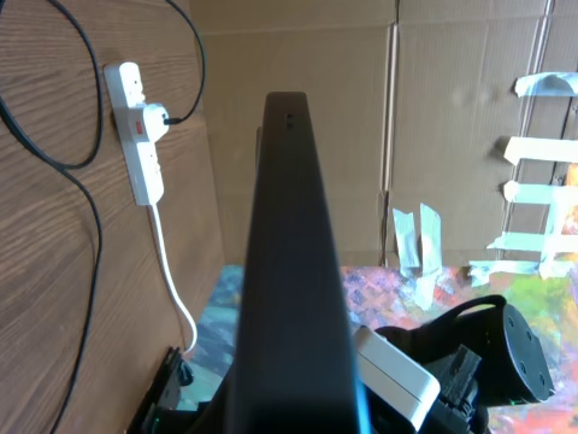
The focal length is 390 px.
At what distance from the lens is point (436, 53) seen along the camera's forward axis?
0.83 m

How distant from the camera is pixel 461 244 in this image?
1.02 m

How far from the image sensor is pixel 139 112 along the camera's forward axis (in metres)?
0.53

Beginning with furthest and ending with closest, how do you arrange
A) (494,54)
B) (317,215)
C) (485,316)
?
1. (494,54)
2. (485,316)
3. (317,215)

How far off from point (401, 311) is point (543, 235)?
1.381ft

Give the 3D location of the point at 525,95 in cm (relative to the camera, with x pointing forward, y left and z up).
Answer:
(85.6, -52.2, 26.7)

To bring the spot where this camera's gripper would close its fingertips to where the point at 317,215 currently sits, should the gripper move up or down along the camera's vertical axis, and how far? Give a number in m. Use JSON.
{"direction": "up", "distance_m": 0.034}

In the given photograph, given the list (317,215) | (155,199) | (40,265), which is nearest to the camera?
(317,215)

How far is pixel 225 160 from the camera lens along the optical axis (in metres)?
0.99

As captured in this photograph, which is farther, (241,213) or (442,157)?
(241,213)

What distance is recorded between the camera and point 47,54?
41.8cm

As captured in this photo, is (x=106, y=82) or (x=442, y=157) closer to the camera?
(x=106, y=82)

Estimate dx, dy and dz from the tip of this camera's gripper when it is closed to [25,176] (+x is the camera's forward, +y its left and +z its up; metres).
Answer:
(0.291, 0.261, 0.074)

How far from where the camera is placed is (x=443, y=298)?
3.601 ft

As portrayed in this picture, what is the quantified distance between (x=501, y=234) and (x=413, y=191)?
266mm

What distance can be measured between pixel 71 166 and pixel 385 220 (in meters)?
0.75

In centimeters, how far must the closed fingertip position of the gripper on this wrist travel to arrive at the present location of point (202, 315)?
89.7

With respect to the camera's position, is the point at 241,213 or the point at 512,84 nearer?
the point at 512,84

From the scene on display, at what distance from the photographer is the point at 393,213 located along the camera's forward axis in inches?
39.47

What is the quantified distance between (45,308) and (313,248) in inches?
17.19

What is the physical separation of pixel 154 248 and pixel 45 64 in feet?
1.09

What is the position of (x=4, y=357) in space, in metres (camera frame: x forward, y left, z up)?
(0.357, 0.262, -0.129)

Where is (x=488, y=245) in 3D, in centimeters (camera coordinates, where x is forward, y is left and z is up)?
(102.0, -52.2, -7.4)

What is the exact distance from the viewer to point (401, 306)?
3.677 ft

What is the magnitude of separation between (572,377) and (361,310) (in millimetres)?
682

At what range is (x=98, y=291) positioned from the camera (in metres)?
0.50

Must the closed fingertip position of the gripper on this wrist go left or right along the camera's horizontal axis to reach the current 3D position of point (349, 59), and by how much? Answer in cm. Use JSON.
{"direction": "right", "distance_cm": 13.4}
